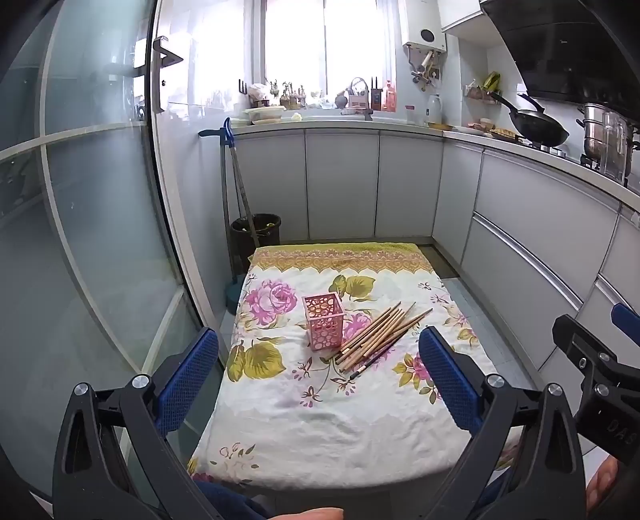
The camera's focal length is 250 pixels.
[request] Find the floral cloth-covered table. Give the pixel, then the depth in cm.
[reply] (x=320, y=420), 36.4 cm
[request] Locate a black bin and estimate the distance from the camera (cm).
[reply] (x=269, y=239), 113.4 cm
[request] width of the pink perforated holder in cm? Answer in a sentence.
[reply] The pink perforated holder has a width of 7.3 cm.
